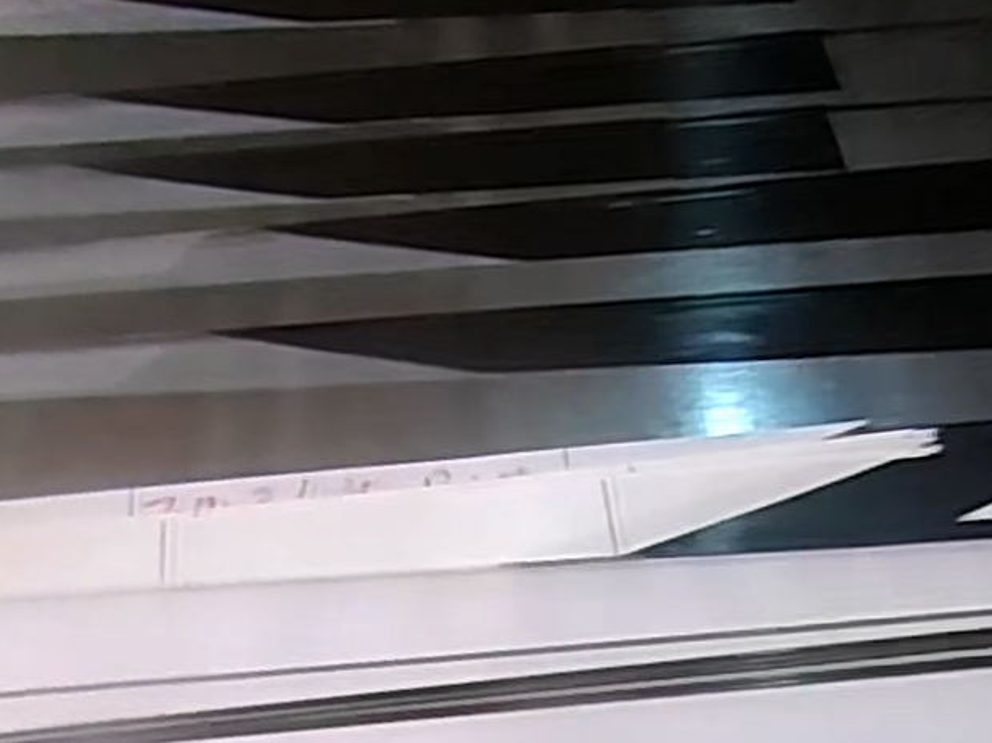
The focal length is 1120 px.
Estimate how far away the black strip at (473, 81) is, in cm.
58.5
